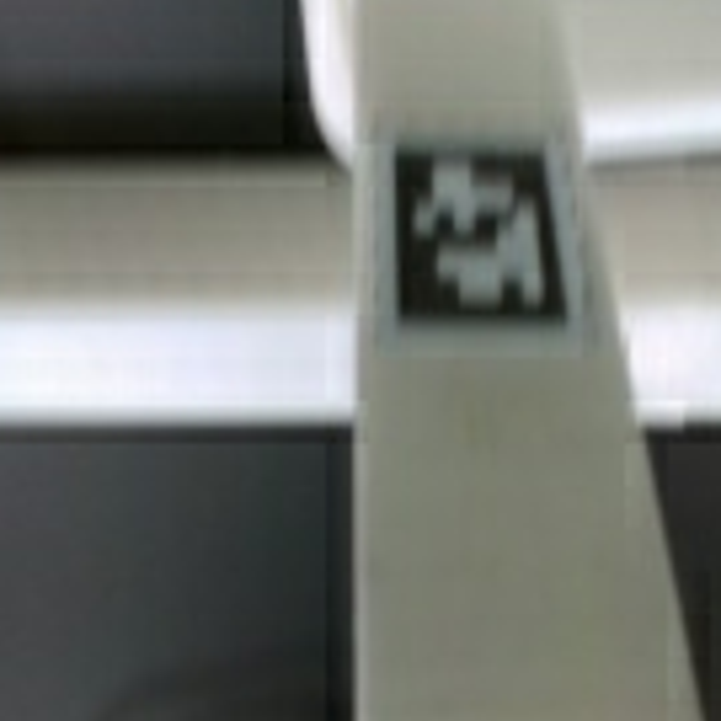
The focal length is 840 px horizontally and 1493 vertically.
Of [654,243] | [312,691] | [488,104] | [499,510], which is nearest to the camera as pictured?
[499,510]

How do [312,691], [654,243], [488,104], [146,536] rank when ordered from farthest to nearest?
[312,691] > [146,536] > [654,243] > [488,104]

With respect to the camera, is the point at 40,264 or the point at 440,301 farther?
the point at 40,264

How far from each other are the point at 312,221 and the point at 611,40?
0.249 ft

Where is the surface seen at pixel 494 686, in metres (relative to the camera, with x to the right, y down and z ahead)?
(0.012, 0.017, 0.077)

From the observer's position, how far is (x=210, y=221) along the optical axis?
216 millimetres

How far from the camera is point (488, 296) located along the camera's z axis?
3.94 inches

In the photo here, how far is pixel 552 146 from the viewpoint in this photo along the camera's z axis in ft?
0.370

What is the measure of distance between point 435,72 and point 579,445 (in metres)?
0.045

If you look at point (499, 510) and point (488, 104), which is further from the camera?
point (488, 104)

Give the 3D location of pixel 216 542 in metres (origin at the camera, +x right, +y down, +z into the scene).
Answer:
(-0.049, 0.035, 0.289)

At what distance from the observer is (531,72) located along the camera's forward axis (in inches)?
4.75

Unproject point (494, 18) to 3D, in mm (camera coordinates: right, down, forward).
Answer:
(20, -29, 127)

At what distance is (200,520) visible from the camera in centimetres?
28.5

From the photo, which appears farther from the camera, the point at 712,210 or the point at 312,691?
the point at 312,691

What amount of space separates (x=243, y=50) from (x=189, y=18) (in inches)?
0.51

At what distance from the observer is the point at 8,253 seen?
21.9 centimetres

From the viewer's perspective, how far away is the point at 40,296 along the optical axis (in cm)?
21.2

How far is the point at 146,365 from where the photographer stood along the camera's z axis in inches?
8.32

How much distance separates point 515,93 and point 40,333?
13.7 cm

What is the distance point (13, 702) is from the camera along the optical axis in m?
0.338

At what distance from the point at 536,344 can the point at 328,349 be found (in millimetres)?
112
